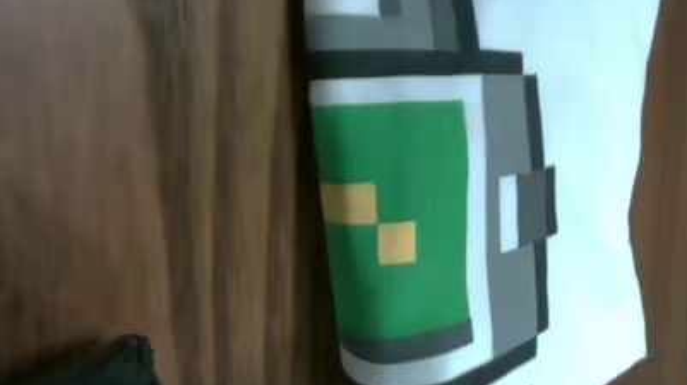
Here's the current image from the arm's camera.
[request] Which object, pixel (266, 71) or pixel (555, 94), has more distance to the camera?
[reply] Pixel (555, 94)
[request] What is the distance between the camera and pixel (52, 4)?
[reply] 0.096 m
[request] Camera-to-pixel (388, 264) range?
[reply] 0.126 m
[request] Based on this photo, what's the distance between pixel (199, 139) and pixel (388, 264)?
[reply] 0.048 m
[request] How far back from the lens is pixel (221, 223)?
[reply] 0.123 m
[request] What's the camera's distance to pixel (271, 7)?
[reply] 0.123 m
